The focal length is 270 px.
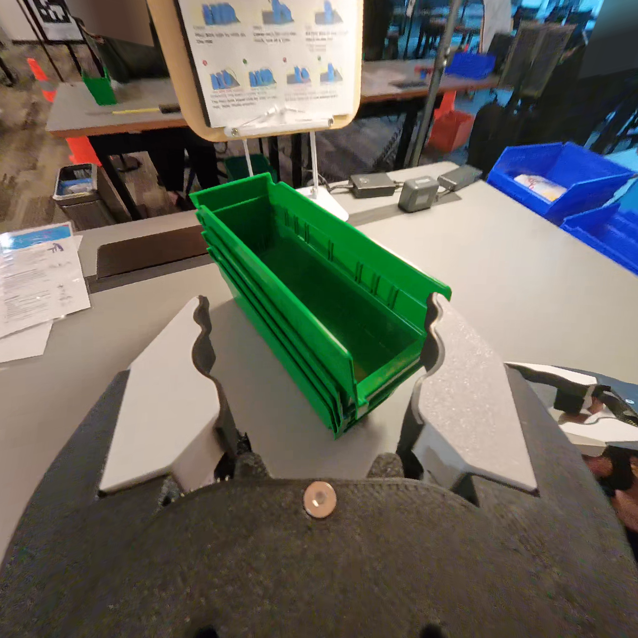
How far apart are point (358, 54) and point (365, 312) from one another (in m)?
0.517

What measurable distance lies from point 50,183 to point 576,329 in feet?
11.328

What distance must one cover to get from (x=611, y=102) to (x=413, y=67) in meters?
1.305

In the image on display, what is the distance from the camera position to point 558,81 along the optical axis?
155.6 cm

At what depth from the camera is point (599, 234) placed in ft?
2.363

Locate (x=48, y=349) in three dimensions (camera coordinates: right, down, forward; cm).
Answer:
(-38.6, 4.3, 38.2)

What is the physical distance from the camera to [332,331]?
31.9 centimetres

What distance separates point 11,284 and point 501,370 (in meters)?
0.679

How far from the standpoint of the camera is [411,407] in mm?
73

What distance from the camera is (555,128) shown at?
172.5cm

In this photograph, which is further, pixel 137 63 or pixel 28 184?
pixel 28 184

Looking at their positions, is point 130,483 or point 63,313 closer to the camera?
point 130,483

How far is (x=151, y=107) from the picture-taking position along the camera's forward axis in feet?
4.484

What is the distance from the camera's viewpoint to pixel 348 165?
2681 mm

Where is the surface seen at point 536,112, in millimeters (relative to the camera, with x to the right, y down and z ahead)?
(1394, -1322, 1713)

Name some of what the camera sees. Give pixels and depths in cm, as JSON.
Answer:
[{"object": "dark mat", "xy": [148, 250], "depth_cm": 51.7}, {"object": "grey table", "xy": [500, 276], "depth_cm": 51.6}, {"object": "stand", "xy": [276, 62], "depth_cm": 45.4}]

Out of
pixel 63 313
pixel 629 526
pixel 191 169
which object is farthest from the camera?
pixel 191 169

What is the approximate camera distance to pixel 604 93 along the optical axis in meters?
1.606
